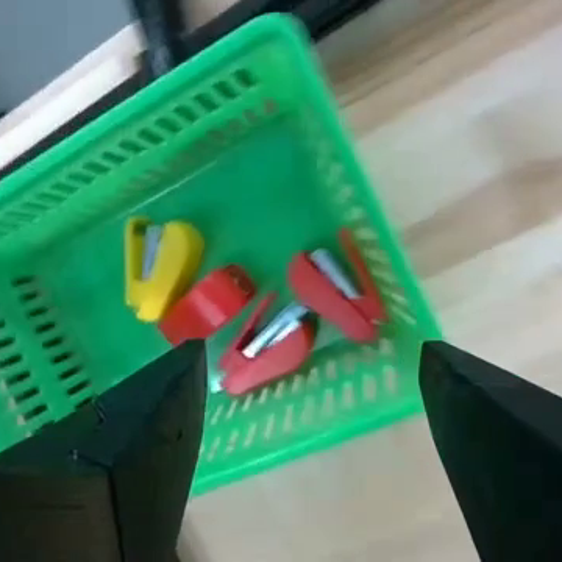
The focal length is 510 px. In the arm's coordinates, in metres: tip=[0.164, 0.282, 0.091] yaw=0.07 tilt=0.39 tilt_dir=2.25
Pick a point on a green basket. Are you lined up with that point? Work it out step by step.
Green basket: pixel (49, 234)
Spot straight below the gripper: (346, 333)
Gap right in the image ~ -0.114 m
Gap up in the image ~ 0.037 m
Image right, in the arm's axes = (cos(yaw), sin(yaw)) = (cos(0.07), sin(0.07)) = (0.998, 0.070)
Image up, in the arm's axes = (-sin(yaw), cos(yaw)) = (-0.070, 0.998)
Move = gap right * image right + gap up * image up = -0.114 * (0.998, 0.070) + 0.037 * (-0.070, 0.998) = (-0.116, 0.029) m
Goal = tip + move = (0.164, 0.282) + (-0.116, 0.029) = (0.048, 0.311) m
Distance to move = sqrt((-0.116)**2 + 0.029**2) = 0.120 m
Lined up (within 0.02 m)? 0.120 >= 0.02, so no
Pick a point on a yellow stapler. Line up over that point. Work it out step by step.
Yellow stapler: pixel (158, 266)
Spot straight below the gripper: (346, 333)
Gap right in the image ~ -0.068 m
Gap up in the image ~ 0.025 m
Image right, in the arm's axes = (cos(yaw), sin(yaw)) = (cos(0.07), sin(0.07)) = (0.998, 0.070)
Image up, in the arm's axes = (-sin(yaw), cos(yaw)) = (-0.070, 0.998)
Move = gap right * image right + gap up * image up = -0.068 * (0.998, 0.070) + 0.025 * (-0.070, 0.998) = (-0.070, 0.020) m
Goal = tip + move = (0.164, 0.282) + (-0.070, 0.020) = (0.094, 0.302) m
Distance to move = sqrt((-0.070)**2 + 0.020**2) = 0.073 m
Lined up before moving (within 0.02 m)? 0.073 >= 0.02, so no
